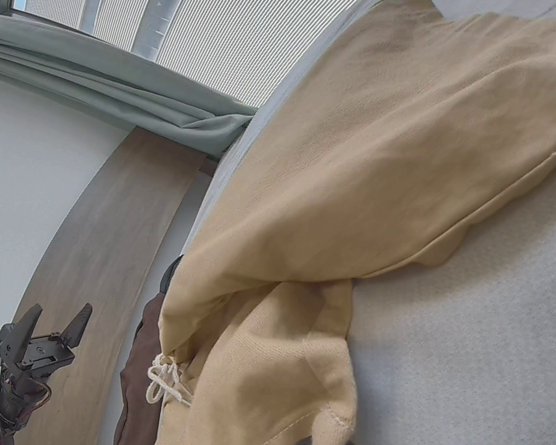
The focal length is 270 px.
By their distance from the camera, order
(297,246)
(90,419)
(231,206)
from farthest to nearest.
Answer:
(90,419), (231,206), (297,246)

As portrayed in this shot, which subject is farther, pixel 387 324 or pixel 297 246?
pixel 297 246

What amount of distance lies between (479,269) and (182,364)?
0.275 meters

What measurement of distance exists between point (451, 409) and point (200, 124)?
52.20 inches

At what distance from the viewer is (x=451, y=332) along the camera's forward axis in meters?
0.065

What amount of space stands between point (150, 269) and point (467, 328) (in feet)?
3.571

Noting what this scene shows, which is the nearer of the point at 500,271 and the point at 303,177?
the point at 500,271

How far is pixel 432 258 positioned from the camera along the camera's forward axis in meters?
0.081

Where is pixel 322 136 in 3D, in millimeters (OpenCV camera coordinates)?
(21, -43, 136)

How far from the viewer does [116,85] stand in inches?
43.44

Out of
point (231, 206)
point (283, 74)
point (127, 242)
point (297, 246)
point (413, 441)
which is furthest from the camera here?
point (283, 74)

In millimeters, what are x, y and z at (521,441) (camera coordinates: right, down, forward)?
(53, 45, 32)

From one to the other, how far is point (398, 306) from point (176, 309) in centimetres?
13.7

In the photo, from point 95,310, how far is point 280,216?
3.224 ft

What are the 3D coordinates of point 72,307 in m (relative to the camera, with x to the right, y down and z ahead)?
(-0.700, 0.238, 0.791)

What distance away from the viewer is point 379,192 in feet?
0.292

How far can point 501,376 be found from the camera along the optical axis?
0.149ft

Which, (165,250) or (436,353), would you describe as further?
(165,250)

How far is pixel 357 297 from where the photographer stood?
10.4 cm

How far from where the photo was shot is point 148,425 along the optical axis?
0.326m

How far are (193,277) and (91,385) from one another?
0.887m

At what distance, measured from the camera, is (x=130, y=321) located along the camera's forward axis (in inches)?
33.67

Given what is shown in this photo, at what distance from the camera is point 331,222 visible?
0.099m
